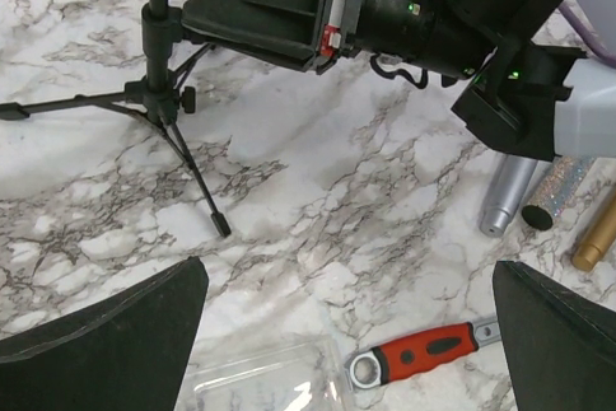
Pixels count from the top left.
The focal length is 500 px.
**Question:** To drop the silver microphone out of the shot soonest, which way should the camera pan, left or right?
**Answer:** left

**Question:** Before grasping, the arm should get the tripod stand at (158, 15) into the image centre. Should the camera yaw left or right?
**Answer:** left

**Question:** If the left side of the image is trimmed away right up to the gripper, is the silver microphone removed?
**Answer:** no

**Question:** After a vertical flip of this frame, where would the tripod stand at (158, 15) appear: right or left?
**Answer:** left

